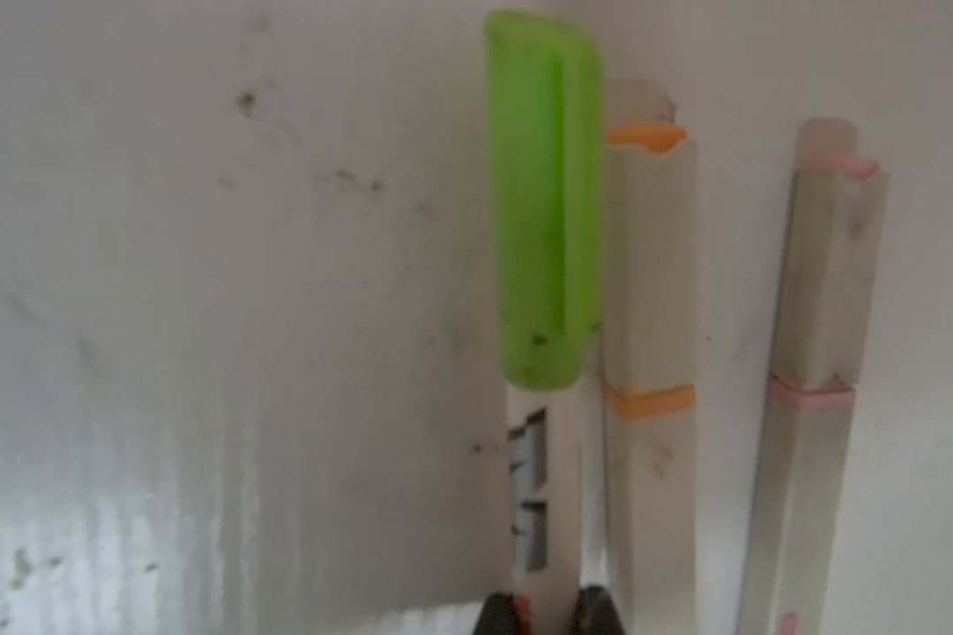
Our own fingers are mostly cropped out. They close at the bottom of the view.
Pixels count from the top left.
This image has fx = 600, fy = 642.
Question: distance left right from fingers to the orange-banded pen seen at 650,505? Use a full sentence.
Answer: To be in line with the orange-banded pen seen at 650,505, the fingertips should slide 19 mm right.

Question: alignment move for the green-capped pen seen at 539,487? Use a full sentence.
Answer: Before approaching the green-capped pen seen at 539,487, the arm must first move 0 mm right and 28 mm up.

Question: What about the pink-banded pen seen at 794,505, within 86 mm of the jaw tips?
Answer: yes

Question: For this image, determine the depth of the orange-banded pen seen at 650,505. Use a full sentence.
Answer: The z-distance from the camera to the orange-banded pen seen at 650,505 is 100 mm.

